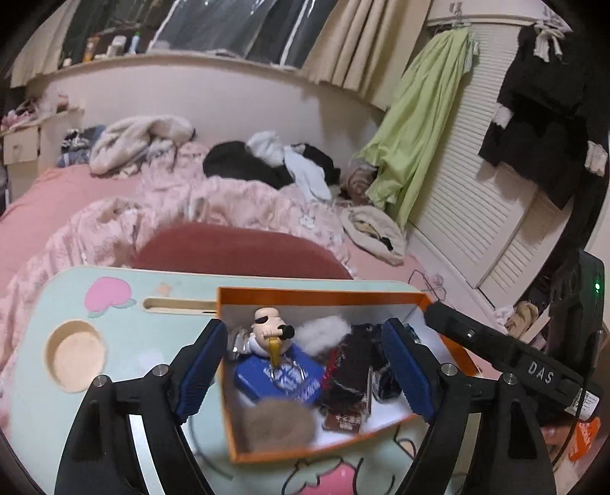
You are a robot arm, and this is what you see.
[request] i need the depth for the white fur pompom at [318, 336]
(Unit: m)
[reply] About 0.203 metres
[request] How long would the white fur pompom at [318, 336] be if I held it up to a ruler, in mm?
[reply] About 50 millimetres
